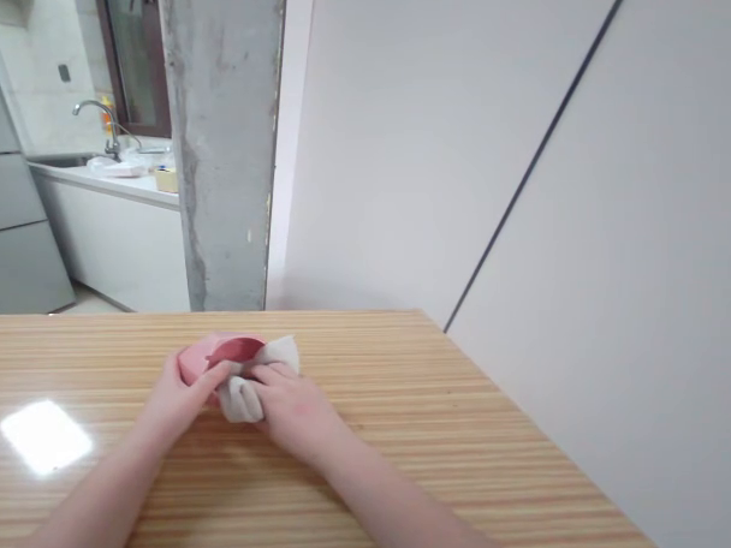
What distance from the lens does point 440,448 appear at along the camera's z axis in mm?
418

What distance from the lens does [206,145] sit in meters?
0.67

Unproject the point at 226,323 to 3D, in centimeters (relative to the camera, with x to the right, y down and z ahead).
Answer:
(-21.9, 10.5, 56.2)

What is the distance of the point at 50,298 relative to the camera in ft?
4.26

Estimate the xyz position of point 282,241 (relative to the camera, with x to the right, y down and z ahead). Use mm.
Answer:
(-172, -91, 773)

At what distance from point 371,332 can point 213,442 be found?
0.31 meters

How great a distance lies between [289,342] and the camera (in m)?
0.40

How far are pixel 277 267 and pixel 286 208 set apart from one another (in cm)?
18.1

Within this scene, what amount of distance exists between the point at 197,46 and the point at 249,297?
625 millimetres

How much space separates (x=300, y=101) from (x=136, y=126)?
168.5cm

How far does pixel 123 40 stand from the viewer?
1.48 meters

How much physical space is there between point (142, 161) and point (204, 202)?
638mm

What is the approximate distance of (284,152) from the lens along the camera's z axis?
640 millimetres

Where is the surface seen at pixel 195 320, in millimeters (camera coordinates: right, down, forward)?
(-272, 101, 556)

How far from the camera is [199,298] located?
0.94m

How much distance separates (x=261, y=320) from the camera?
0.59 meters

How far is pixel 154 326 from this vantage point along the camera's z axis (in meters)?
0.51
